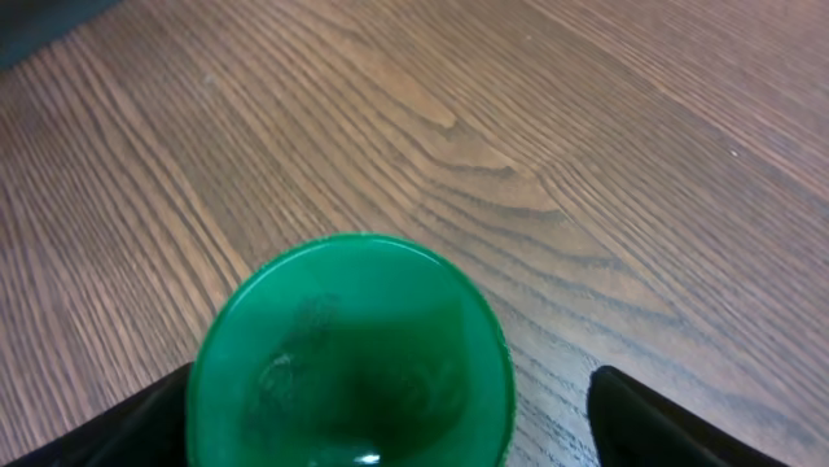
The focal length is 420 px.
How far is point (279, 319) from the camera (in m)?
0.08
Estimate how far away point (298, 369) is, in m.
0.08
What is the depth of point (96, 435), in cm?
6.0
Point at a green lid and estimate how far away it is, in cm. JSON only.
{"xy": [352, 375], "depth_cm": 8.1}
